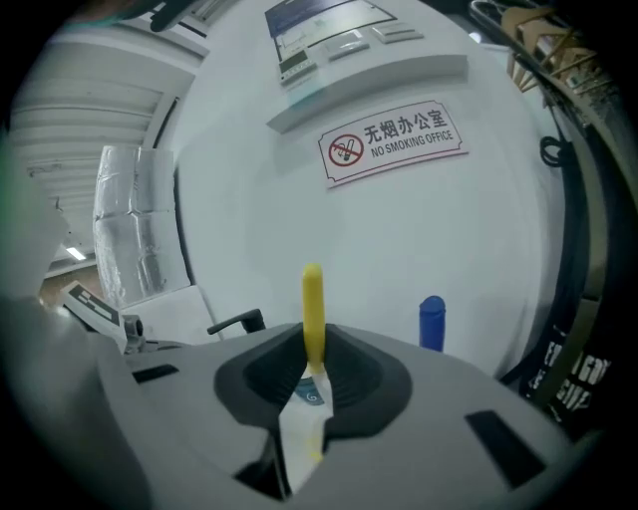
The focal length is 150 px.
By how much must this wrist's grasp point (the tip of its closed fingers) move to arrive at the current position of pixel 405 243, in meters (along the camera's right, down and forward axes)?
(0.145, -0.069, 0.117)

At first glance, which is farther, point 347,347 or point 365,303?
point 365,303

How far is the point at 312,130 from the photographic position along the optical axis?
0.258 m

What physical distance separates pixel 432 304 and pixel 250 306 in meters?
0.425

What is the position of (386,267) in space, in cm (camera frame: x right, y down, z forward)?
(11.2, 2.4, 24.1)

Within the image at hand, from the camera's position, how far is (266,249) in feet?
1.128

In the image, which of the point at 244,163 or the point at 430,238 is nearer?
the point at 430,238

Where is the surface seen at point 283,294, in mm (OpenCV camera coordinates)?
(-85, 96, 341)

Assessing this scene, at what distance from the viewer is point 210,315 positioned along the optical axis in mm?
527

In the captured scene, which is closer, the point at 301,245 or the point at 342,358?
the point at 342,358

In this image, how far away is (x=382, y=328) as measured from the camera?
0.836 ft

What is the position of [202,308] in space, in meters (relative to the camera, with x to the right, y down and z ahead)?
(-0.468, 0.220, 0.496)

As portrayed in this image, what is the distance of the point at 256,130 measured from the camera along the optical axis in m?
0.313

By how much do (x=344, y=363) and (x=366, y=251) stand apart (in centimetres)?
20.2

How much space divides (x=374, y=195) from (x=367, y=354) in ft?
0.770

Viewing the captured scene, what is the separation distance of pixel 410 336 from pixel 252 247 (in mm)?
397

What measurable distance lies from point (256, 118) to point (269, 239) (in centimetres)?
33.9

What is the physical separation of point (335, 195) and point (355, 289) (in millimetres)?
175

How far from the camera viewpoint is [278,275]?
339 millimetres

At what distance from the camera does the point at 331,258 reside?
0.920 feet

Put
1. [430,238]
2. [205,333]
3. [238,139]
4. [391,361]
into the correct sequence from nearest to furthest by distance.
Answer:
[391,361]
[430,238]
[238,139]
[205,333]

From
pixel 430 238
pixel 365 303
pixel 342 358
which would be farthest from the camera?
pixel 365 303

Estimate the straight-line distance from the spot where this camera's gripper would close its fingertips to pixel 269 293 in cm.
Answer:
28.3

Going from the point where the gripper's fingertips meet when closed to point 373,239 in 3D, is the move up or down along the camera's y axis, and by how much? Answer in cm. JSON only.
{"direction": "up", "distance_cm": 7.7}

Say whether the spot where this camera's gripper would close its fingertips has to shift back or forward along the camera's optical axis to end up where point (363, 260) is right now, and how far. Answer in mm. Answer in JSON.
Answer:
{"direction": "forward", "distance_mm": 150}

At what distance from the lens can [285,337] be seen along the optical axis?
0.261 feet

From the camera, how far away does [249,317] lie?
0.829ft
